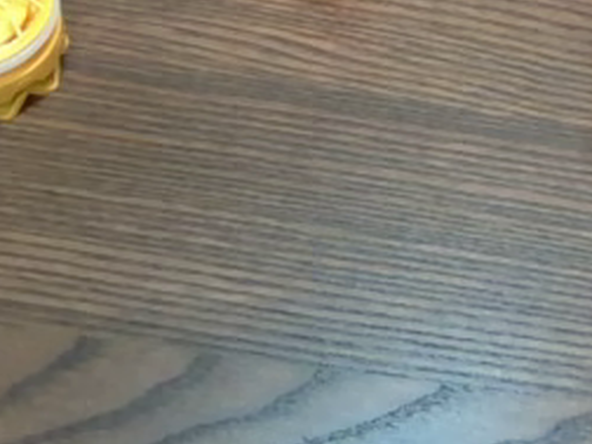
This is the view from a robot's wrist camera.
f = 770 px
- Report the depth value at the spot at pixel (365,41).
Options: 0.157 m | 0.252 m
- 0.252 m
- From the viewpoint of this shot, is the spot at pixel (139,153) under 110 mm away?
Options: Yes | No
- No
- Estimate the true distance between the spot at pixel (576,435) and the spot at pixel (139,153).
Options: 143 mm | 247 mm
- 143 mm
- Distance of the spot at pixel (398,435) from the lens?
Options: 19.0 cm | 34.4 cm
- 19.0 cm
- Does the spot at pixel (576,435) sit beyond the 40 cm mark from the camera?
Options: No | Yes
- No
